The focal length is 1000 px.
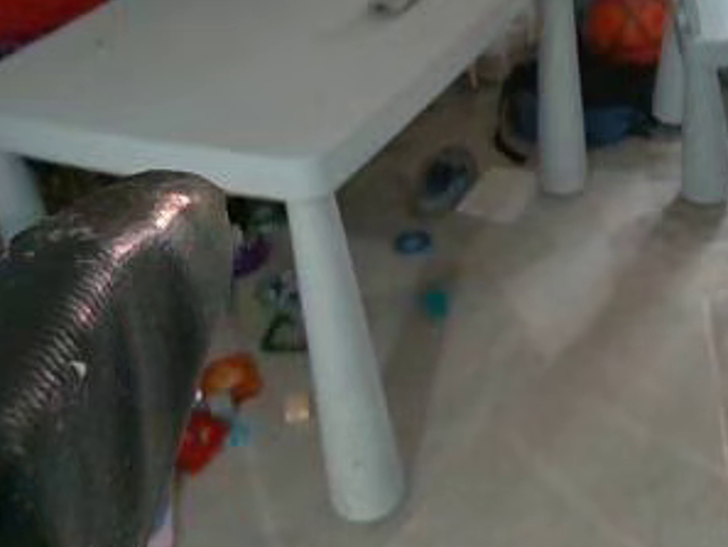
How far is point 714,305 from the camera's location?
120.1cm

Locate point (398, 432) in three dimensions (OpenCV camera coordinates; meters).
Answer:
(0.041, 0.180, 1.143)

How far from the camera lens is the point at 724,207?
4.403ft

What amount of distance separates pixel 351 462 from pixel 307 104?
1.182 ft

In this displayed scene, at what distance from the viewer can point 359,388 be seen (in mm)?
973

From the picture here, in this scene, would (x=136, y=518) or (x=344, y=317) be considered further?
(x=344, y=317)

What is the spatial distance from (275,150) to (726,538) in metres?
0.578

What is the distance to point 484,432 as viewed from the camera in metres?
1.118

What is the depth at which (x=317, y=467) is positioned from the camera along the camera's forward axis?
1.135m

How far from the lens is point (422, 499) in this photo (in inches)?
42.03

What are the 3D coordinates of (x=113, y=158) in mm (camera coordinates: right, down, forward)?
(-236, -111, 957)

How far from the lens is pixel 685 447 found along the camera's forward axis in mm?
1051

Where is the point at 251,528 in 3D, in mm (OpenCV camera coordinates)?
(-116, 268, 1091)

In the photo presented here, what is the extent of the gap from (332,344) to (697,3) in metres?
0.713

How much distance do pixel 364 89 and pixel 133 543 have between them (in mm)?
882

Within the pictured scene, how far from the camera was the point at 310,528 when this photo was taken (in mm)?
1074

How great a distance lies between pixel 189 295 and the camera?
0.308 feet

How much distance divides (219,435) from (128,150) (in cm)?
39.8

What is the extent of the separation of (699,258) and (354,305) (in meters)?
0.557
